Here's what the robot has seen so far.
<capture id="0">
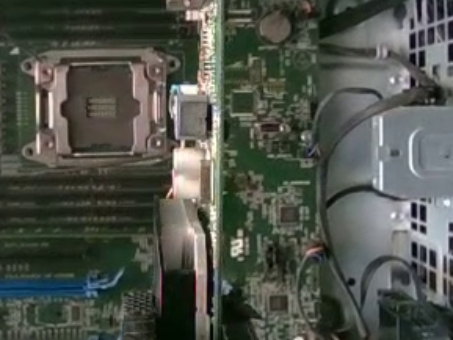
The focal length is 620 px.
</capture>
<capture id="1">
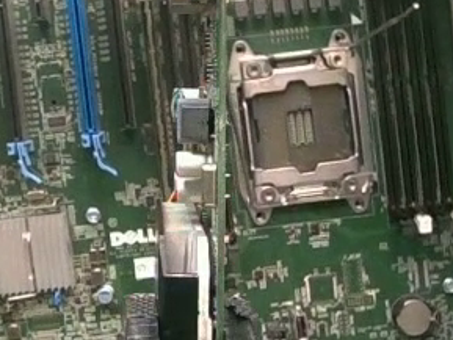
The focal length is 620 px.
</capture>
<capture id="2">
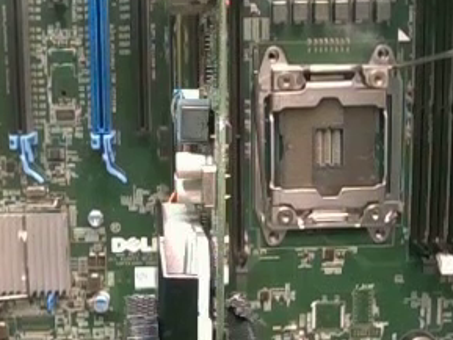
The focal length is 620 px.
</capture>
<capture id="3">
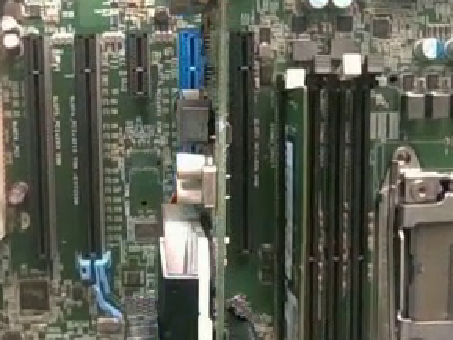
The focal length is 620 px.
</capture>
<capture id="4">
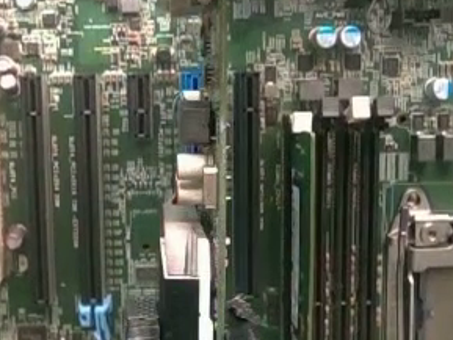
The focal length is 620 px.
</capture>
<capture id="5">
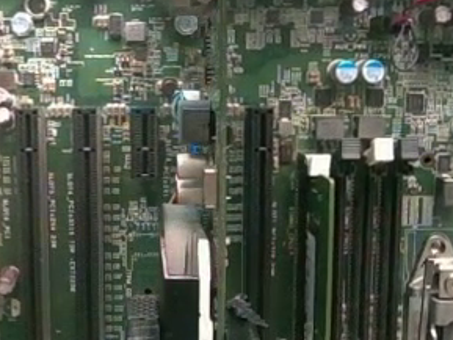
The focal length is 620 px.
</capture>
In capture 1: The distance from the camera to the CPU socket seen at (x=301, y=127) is 349 mm.
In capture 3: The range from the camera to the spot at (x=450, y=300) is 274 mm.
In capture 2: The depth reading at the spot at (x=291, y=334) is 344 mm.
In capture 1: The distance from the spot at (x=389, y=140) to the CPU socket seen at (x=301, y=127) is 50 mm.
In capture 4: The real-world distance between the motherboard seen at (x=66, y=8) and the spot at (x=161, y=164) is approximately 71 mm.
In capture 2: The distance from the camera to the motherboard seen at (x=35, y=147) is 309 mm.
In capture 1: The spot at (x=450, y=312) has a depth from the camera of 370 mm.
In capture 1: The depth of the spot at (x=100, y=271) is 344 mm.
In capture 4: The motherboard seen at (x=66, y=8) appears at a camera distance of 229 mm.
